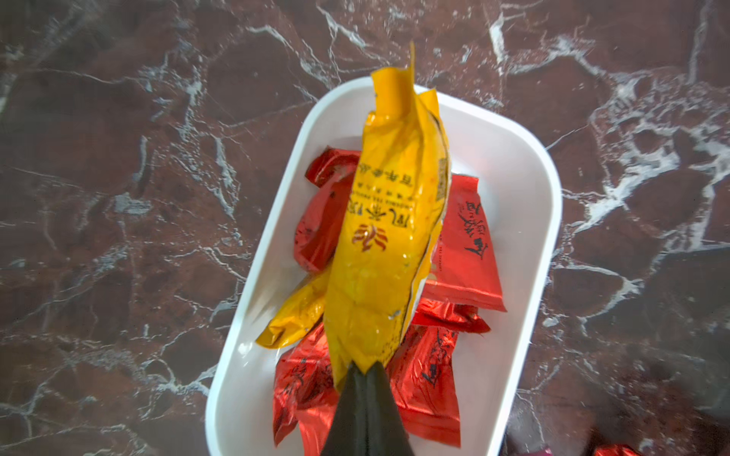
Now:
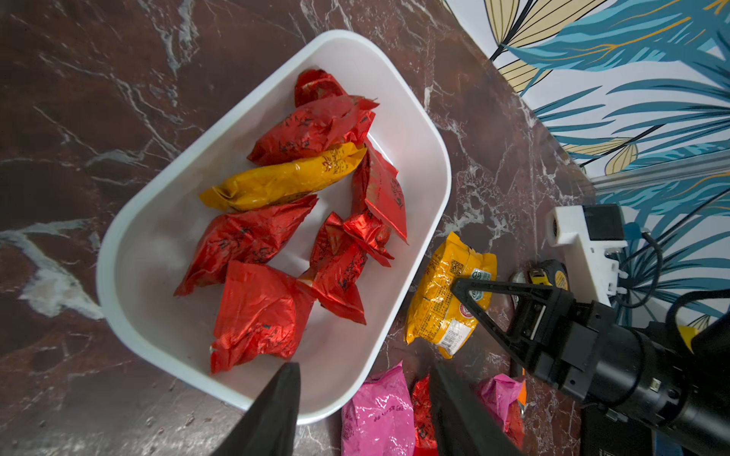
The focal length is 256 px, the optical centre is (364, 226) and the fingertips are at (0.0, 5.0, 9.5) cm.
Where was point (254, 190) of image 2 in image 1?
[293, 322]
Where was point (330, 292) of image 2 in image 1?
[410, 401]
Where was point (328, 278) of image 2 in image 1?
[404, 383]
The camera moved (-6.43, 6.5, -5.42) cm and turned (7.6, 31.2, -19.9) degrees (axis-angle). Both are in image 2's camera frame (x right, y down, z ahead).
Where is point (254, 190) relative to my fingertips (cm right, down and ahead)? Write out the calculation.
In image 1: (293, 322)
Lens distortion: small
Without the rotation = (293, 322) rotated by (-7.6, -31.2, 19.9) degrees = (18, 340)
Disparity in x = 18 - 254 = -236 px
Pixels from centre = 18 - 364 = -346 px
Depth = (focal length * move right - pixels from centre * move ahead) / disparity = (256 * (-6.43) - (-346) * (-5.42)) / (-236) = (-1646.08 - 1875.32) / (-236) = -3521.4 / (-236) = 14.9 cm
Right of the camera = (x - centre x) * depth / focal length = (254 - 364) * 14.9 / 256 = -6.4 cm
Down from the camera = (y - centre y) * depth / focal length = (190 - 226) * 14.9 / 256 = -2.1 cm
Offset = (right, down, depth) - fingertips = (-6.4, -2.1, 14.9) - (0.0, 5.0, 9.5) = (-6.4, -7.1, 5.4) cm
If I closed now, would that point be between the fingertips? no
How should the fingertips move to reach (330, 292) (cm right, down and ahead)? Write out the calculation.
In image 1: (410, 401)
Lens distortion: small
Without the rotation = (410, 401) rotated by (-7.6, -31.2, 19.9) degrees = (175, 464)
Disparity in y = 464 - 292 = 172 px
Pixels from centre = 464 - 226 = 238 px
Depth = (focal length * move down - pixels from centre * move ahead) / disparity = (256 * 6.5 - 238 * (-5.42)) / 172 = (1664 - (-1289.96)) / 172 = 2953.96 / 172 = 17.2 cm
Right of the camera ~ -2.3 cm
Down from the camera ~ 4.1 cm
Offset = (right, down, depth) - fingertips = (-2.3, 4.1, 17.2) - (0.0, 5.0, 9.5) = (-2.3, -0.9, 7.7) cm
If I closed now, would that point be between the fingertips? no
